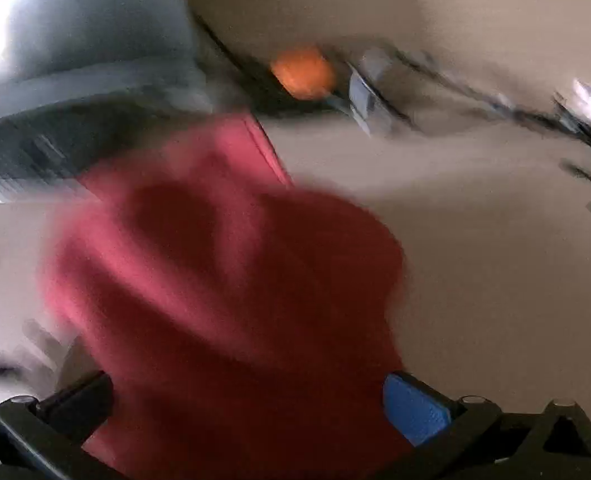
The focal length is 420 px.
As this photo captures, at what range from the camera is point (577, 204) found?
0.31 meters

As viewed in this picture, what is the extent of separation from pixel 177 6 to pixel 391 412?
0.39 metres

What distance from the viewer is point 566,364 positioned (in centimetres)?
21.9

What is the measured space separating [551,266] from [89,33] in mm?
507

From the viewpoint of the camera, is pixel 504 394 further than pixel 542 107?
No

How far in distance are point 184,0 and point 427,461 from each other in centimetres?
41.1

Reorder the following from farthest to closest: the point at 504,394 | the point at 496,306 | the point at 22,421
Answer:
the point at 496,306 → the point at 504,394 → the point at 22,421

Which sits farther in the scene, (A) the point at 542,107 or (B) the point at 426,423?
(A) the point at 542,107

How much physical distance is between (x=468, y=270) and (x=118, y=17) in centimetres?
41.3

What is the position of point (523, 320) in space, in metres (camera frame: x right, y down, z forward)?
(0.156, 0.050, 0.246)

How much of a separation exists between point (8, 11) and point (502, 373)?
2.100 feet

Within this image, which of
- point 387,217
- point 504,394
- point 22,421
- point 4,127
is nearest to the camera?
point 22,421

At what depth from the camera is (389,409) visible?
11.4cm

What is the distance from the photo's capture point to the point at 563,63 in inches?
14.05

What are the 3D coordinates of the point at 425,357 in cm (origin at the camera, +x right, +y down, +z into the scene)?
(8.2, 7.0, 23.9)

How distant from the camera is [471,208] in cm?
32.1

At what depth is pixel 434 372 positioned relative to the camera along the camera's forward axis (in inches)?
9.10

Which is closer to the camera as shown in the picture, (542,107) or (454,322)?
(454,322)

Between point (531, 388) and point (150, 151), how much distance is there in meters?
0.43

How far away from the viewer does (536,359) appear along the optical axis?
226mm

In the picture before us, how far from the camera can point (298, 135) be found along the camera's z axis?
0.42 m

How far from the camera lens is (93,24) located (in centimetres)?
37.7

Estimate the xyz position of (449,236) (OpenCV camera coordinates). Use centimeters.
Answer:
(11.9, -0.5, 30.4)
